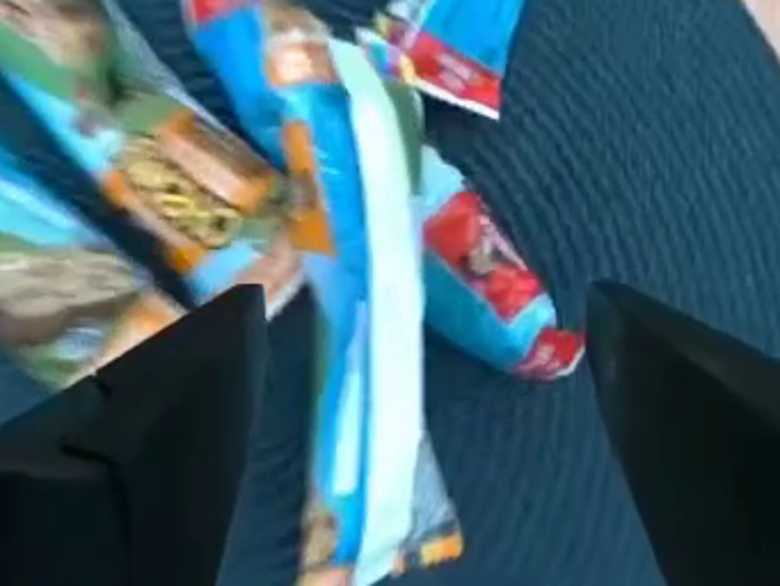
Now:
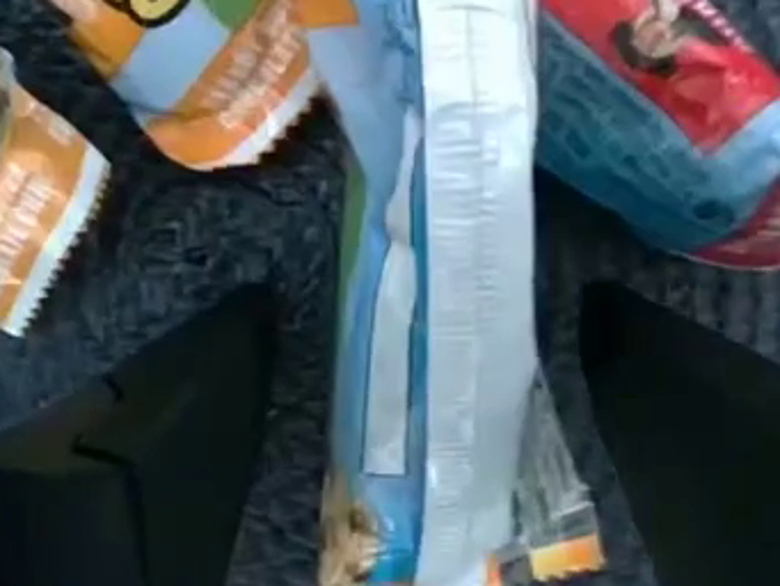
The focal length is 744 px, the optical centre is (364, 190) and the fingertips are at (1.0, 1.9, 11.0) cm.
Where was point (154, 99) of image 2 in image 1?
[210, 287]
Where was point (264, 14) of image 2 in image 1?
[275, 243]
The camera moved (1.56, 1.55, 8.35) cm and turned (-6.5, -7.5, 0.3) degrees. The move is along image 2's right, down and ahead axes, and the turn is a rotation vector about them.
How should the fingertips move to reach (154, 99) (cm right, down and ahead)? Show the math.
In image 1: (210, 287)
Lens distortion: small
Corrected for the turn = (210, 287) rotated by (6.5, 7.5, -0.3) degrees = (311, 201)
Disparity in x = 311 - 154 = 157 px
Pixels from centre = 311 - 364 = -53 px
Depth = (focal length * move right - pixels from centre * move ahead) / disparity = (744 * 1.56 - (-53) * 8.35) / 157 = (1160.64 - (-442.55)) / 157 = 1603.19 / 157 = 10.2 cm
Right of the camera = (x - centre x) * depth / focal length = (154 - 364) * 10.2 / 744 = -2.9 cm
Down from the camera = (y - centre y) * depth / focal length = (99 - 190) * 10.2 / 744 = -1.2 cm
Offset = (right, down, depth) - fingertips = (-2.9, -1.2, 10.2) - (1.0, 1.9, 11.0) = (-3.9, -3.1, -0.8) cm
Between the fingers? no
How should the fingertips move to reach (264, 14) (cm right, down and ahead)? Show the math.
In image 1: (275, 243)
Lens distortion: small
Corrected for the turn = (275, 243) rotated by (6.5, 7.5, -0.3) degrees = (373, 158)
Disparity in y = 158 - 14 = 144 px
Pixels from centre = 158 - 190 = -32 px
Depth = (focal length * move down - pixels from centre * move ahead) / disparity = (744 * 1.55 - (-32) * 8.35) / 144 = (1153.2 - (-267.2)) / 144 = 1420.4 / 144 = 9.9 cm
Right of the camera = (x - centre x) * depth / focal length = (264 - 364) * 9.9 / 744 = -1.3 cm
Down from the camera = (y - centre y) * depth / focal length = (14 - 190) * 9.9 / 744 = -2.3 cm
Offset = (right, down, depth) - fingertips = (-1.3, -2.3, 9.9) - (1.0, 1.9, 11.0) = (-2.3, -4.2, -1.1) cm
Between the fingers? no
